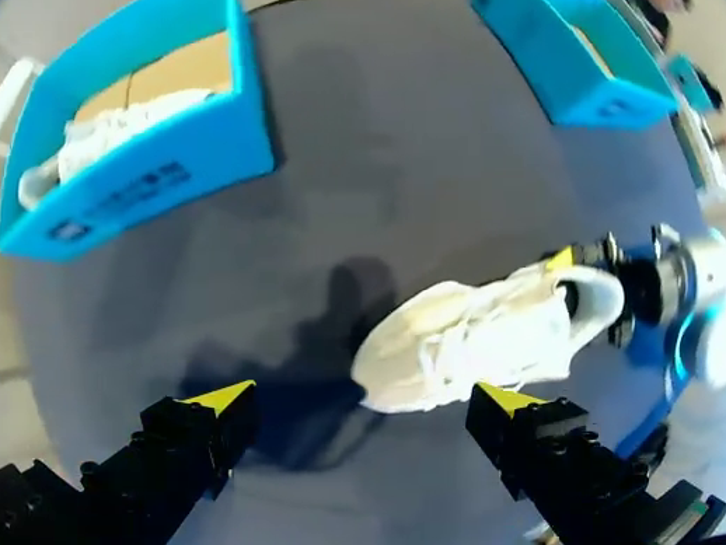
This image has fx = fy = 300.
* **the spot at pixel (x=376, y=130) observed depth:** 32 cm
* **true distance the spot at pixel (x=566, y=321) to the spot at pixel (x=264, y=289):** 30 cm
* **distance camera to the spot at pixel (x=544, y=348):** 22 cm
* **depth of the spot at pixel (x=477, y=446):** 30 cm
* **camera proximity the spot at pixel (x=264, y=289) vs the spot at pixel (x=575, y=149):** The spot at pixel (x=264, y=289)
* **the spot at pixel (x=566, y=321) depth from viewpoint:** 22 cm
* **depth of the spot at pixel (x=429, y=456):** 30 cm
